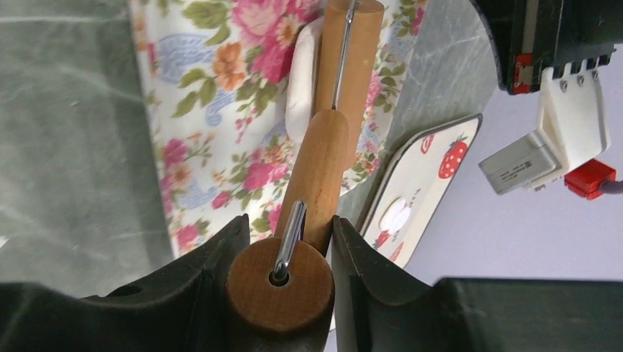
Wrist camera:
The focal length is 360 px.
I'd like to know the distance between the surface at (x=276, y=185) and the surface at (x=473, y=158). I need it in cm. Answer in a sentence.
The straight-line distance between the surface at (x=276, y=185) and the surface at (x=473, y=158) is 47.6 cm.
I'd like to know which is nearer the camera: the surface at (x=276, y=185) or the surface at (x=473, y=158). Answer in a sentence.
Measured from the camera, the closer of the surface at (x=276, y=185) and the surface at (x=473, y=158) is the surface at (x=276, y=185).
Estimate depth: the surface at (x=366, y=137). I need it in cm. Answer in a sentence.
The surface at (x=366, y=137) is at a depth of 33.2 cm.
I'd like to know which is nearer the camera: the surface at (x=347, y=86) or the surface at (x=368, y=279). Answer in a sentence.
Of the surface at (x=347, y=86) and the surface at (x=368, y=279), the camera is closer to the surface at (x=368, y=279).
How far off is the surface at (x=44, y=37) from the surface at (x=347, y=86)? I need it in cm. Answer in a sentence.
The distance from the surface at (x=347, y=86) to the surface at (x=44, y=37) is 14.3 cm.
